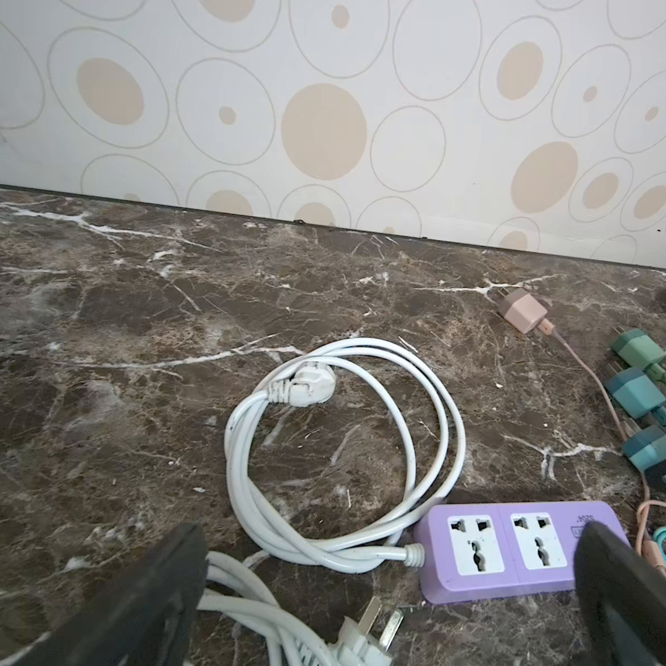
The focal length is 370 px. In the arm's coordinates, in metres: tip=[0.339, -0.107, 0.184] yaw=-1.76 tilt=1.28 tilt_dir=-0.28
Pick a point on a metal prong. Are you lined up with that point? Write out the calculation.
Metal prong: pixel (390, 630)
Where the gripper would land if lowered vertically: (306, 651)
Error right in the picture ≈ 0.051 m
Error up in the picture ≈ 0.013 m
Picture right, in the arm's axes = (cos(yaw), sin(yaw)) = (cos(-1.76), sin(-1.76)) = (-0.188, -0.982)
Picture up, in the arm's axes = (-sin(yaw), cos(yaw)) = (0.982, -0.188)
Move = error right × picture right + error up × picture up = 0.051 × (-0.188, -0.982) + 0.013 × (0.982, -0.188) = (0.003, -0.053) m
Target = tip + move = (0.339, -0.107) + (0.003, -0.053) = (0.342, -0.160) m
Distance to move = √(0.003² + (-0.053)²) = 0.053 m
Lined up (within 0.02 m)? 0.053 ≥ 0.02, so no
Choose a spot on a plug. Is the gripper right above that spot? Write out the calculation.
Plug: pixel (353, 639)
Where the gripper would land if lowered vertically: (306, 651)
Error right in the picture ≈ 0.024 m
Error up in the picture ≈ 0.006 m
Picture right, in the arm's axes = (cos(yaw), sin(yaw)) = (cos(-1.76), sin(-1.76)) = (-0.188, -0.982)
Picture up, in the arm's axes = (-sin(yaw), cos(yaw)) = (0.982, -0.188)
Move = error right × picture right + error up × picture up = 0.024 × (-0.188, -0.982) + 0.006 × (0.982, -0.188) = (0.001, -0.025) m
Target = tip + move = (0.339, -0.107) + (0.001, -0.025) = (0.340, -0.132) m
Distance to move = √(0.001² + (-0.025)²) = 0.025 m
Lined up (within 0.02 m)? 0.025 ≥ 0.02, so no
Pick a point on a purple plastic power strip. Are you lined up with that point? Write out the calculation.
Purple plastic power strip: pixel (498, 549)
Where the gripper would land if lowered vertically: (306, 651)
Error right in the picture ≈ 0.120 m
Error up in the picture ≈ 0.053 m
Picture right, in the arm's axes = (cos(yaw), sin(yaw)) = (cos(-1.76), sin(-1.76)) = (-0.188, -0.982)
Picture up, in the arm's axes = (-sin(yaw), cos(yaw)) = (0.982, -0.188)
Move = error right × picture right + error up × picture up = 0.120 × (-0.188, -0.982) + 0.053 × (0.982, -0.188) = (0.029, -0.128) m
Target = tip + move = (0.339, -0.107) + (0.029, -0.128) = (0.368, -0.235) m
Distance to move = √(0.029² + (-0.128)²) = 0.131 m
Lined up (within 0.02 m)? 0.131 ≥ 0.02, so no
